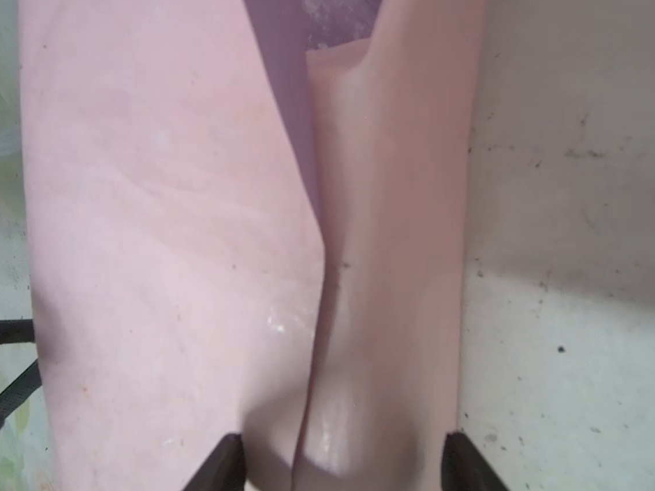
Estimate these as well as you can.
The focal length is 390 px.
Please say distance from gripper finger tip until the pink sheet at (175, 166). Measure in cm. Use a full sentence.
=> The straight-line distance between the gripper tips and the pink sheet at (175, 166) is 7.4 cm.
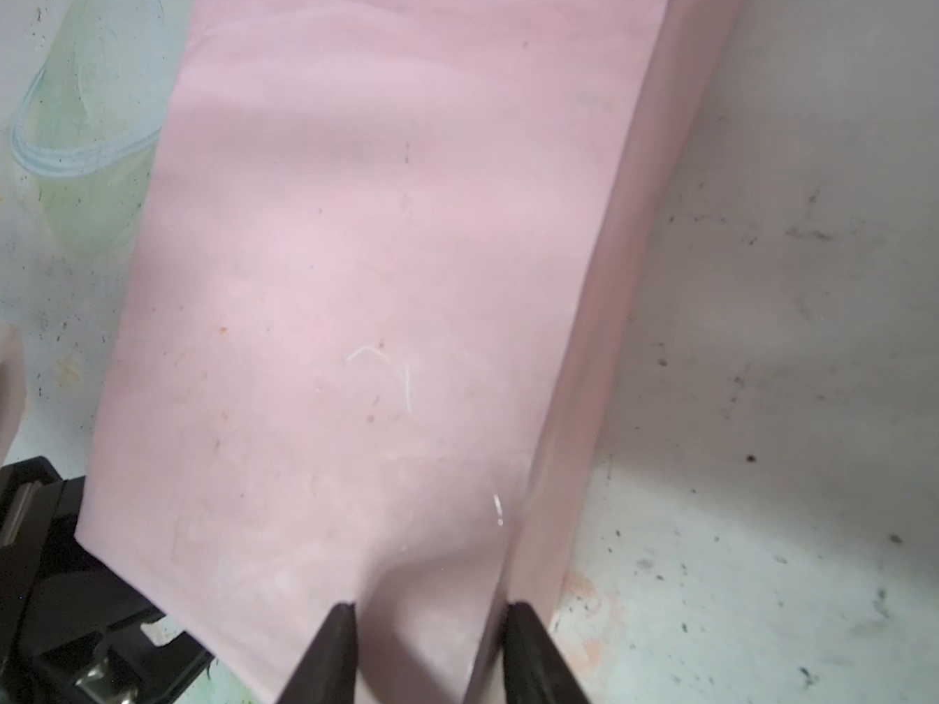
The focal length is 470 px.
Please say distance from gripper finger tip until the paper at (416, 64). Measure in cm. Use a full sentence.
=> The straight-line distance between the gripper tips and the paper at (416, 64) is 10.9 cm.
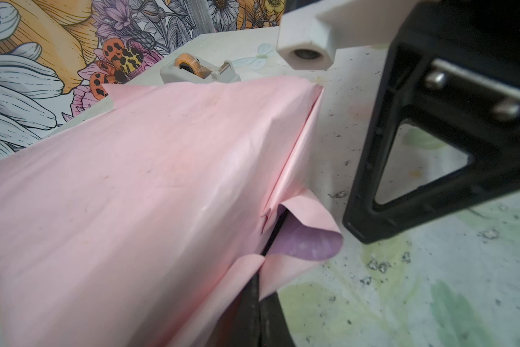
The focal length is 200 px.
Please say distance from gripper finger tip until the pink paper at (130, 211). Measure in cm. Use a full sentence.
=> The straight-line distance between the gripper tips and the pink paper at (130, 211) is 6.3 cm.
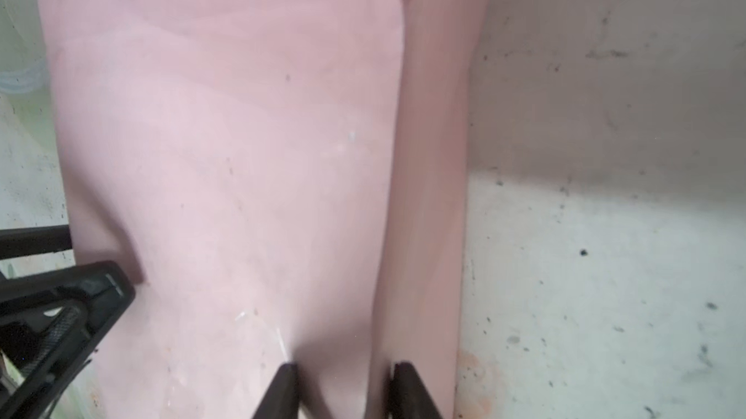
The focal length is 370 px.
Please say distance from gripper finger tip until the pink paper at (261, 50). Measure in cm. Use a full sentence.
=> The straight-line distance between the gripper tips and the pink paper at (261, 50) is 7.7 cm.
